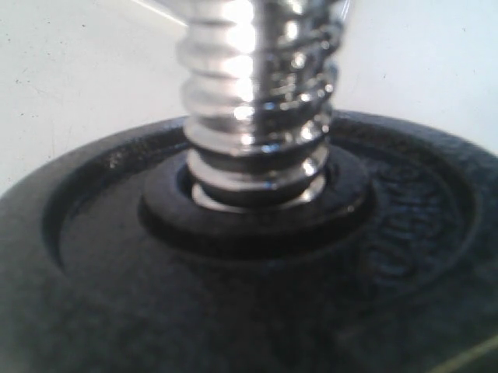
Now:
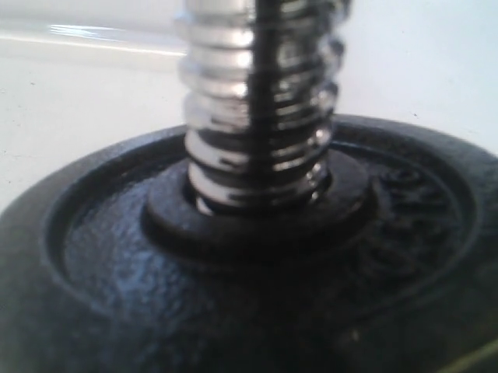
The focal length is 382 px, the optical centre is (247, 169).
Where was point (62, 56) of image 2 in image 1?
[121, 12]
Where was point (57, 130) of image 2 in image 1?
[90, 82]
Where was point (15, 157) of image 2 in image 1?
[36, 93]
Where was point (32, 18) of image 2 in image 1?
out of view
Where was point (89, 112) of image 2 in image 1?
[131, 77]
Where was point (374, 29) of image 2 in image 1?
[418, 101]
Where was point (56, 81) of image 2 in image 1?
[107, 33]
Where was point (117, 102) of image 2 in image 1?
[162, 77]
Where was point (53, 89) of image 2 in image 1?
[100, 40]
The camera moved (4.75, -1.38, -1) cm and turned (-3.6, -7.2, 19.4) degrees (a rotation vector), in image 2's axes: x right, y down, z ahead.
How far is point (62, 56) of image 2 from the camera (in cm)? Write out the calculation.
In image 1: (121, 12)
Lens distortion: small
With the camera's turn undone = (121, 12) rotated by (3.6, 7.2, -19.4) degrees = (122, 33)
Disparity in x = 122 - 62 = 60 px
Pixels from centre = 122 - 247 = -125 px
Depth = (focal length * move right - pixels from centre * move ahead) / disparity = (382 * 4.75 - (-125) * (-1)) / 60 = (1814.5 - 125) / 60 = 1689.5 / 60 = 28.2 cm
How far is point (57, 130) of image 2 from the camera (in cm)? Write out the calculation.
In image 1: (90, 82)
Lens distortion: small
With the camera's turn undone = (90, 82) rotated by (3.6, 7.2, -19.4) degrees = (119, 109)
Disparity in x = 119 - 57 = 62 px
Pixels from centre = 119 - 247 = -128 px
Depth = (focal length * move right - pixels from centre * move ahead) / disparity = (382 * 4.75 - (-128) * (-1)) / 62 = (1814.5 - 128) / 62 = 1686.5 / 62 = 27.2 cm
